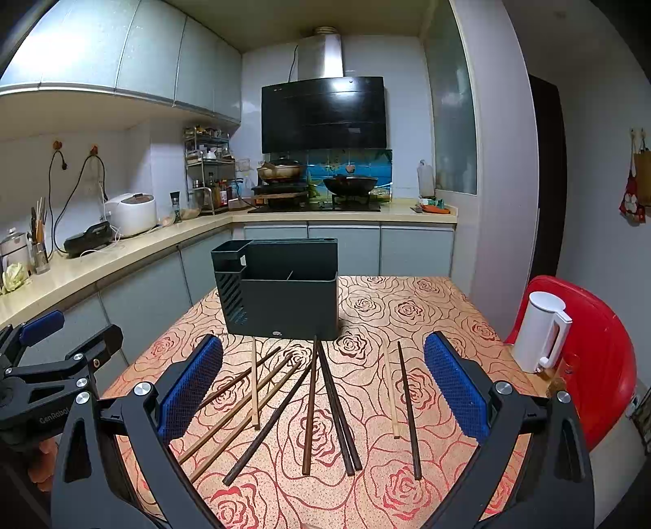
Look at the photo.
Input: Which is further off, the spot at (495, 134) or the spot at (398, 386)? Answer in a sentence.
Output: That would be the spot at (495, 134).
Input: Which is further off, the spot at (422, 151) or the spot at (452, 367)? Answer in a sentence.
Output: That would be the spot at (422, 151).
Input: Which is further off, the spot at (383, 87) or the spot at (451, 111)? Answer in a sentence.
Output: That would be the spot at (383, 87).
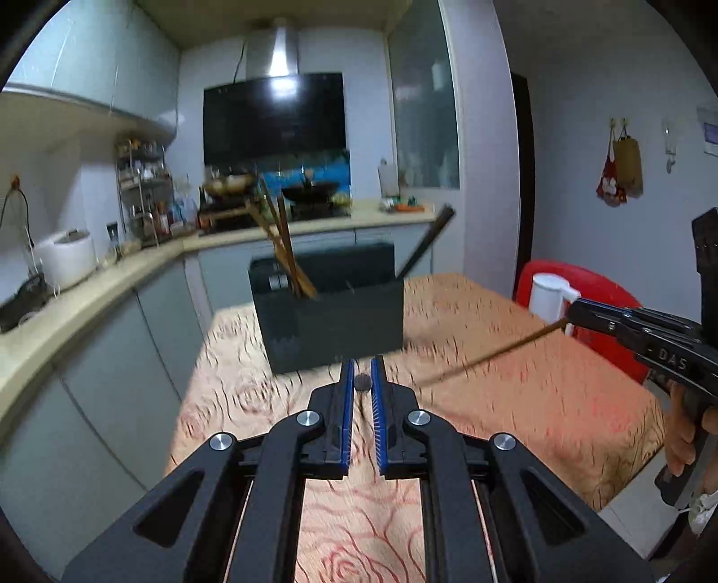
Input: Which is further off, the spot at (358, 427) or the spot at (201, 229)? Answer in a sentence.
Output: That would be the spot at (201, 229).
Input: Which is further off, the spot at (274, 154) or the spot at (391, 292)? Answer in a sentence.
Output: That would be the spot at (274, 154).
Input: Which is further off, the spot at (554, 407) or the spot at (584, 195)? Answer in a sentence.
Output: That would be the spot at (584, 195).
